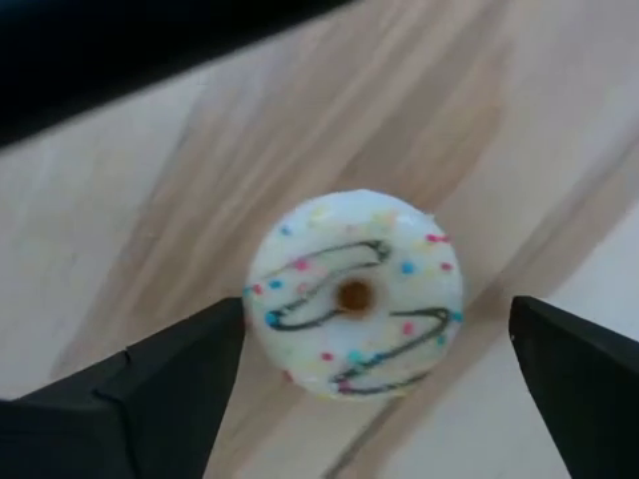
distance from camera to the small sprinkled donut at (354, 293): 9.8 centimeters
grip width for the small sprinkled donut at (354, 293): 5.0 centimeters
